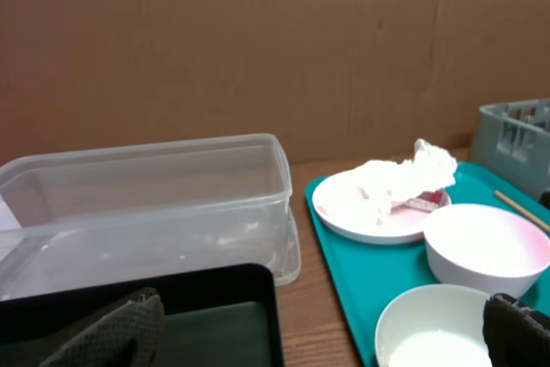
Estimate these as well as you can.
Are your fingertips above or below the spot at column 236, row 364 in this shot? Above.
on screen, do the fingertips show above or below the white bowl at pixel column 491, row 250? Below.
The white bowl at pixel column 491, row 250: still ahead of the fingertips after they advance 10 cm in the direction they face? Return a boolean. True
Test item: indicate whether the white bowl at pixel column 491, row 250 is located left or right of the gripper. Right.
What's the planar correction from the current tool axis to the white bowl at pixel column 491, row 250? 18.4 cm right, 15.3 cm down.
